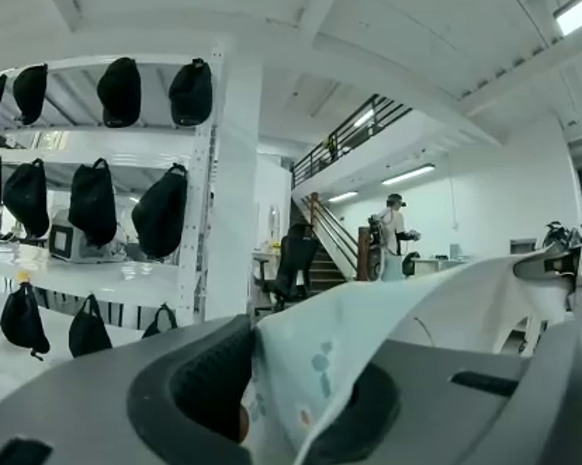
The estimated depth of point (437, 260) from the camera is 321 cm.
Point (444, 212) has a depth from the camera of 338 cm.
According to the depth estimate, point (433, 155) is 342 cm from the camera.
